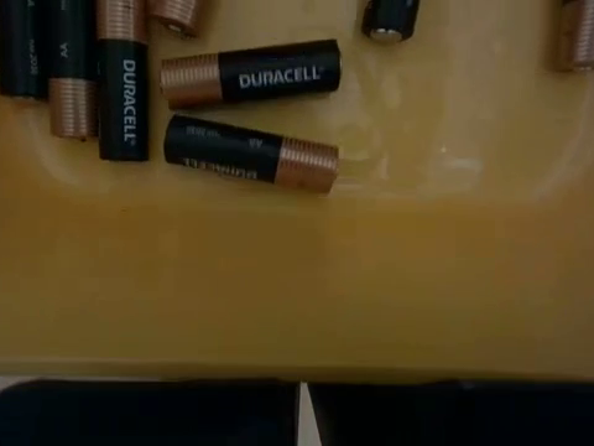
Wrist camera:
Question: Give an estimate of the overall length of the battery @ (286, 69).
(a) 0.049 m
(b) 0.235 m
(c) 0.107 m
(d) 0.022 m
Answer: a

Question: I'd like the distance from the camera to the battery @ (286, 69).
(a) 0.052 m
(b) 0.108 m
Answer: b

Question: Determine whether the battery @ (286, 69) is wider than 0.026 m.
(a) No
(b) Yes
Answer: a

